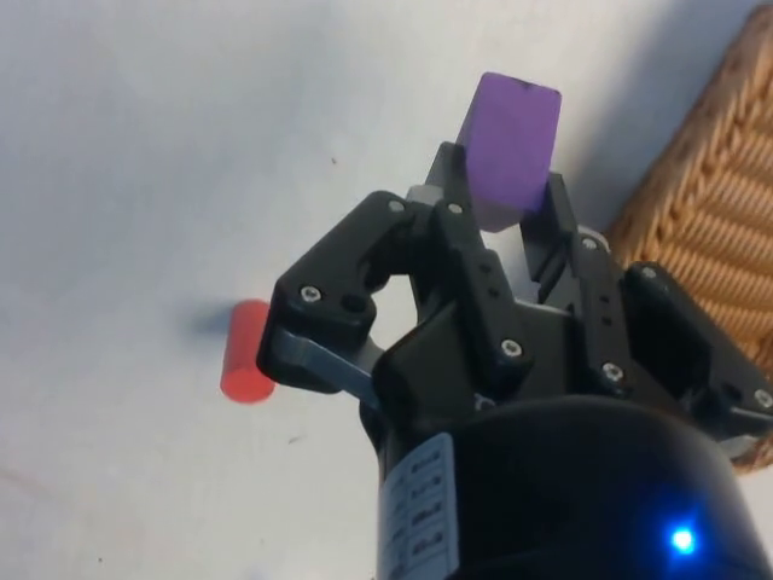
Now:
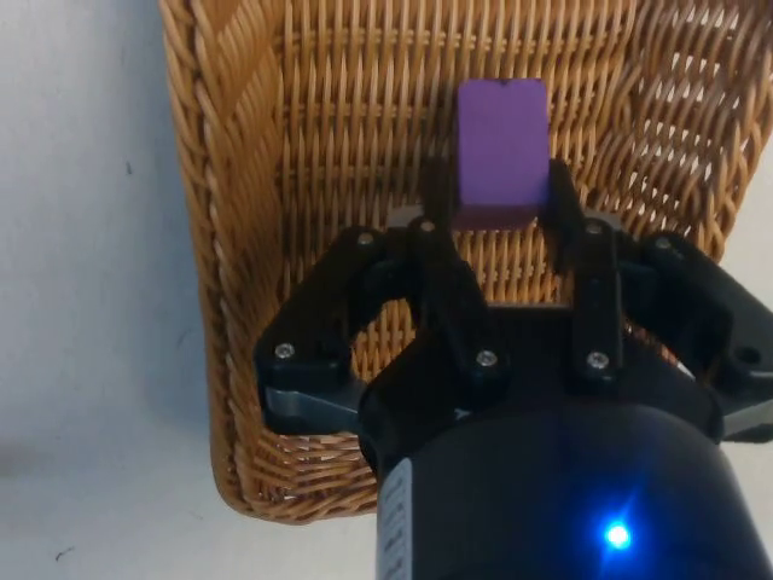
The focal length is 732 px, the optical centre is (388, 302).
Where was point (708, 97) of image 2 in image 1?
out of view
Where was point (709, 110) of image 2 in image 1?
out of view
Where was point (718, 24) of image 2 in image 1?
out of view
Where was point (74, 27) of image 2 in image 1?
[573, 94]
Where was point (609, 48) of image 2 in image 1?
out of view
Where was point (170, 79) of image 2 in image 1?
[690, 164]
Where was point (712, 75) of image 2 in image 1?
out of view
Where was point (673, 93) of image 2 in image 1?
out of view
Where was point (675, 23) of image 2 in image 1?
out of view
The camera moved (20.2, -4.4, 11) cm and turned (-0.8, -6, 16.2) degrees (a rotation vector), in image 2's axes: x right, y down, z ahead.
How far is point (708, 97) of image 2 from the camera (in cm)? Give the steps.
In image 1: out of view, so can't triangulate
Depth ≈ 26.8 cm
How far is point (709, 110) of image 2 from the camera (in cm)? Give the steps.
In image 1: out of view, so can't triangulate
Depth ≈ 26.8 cm
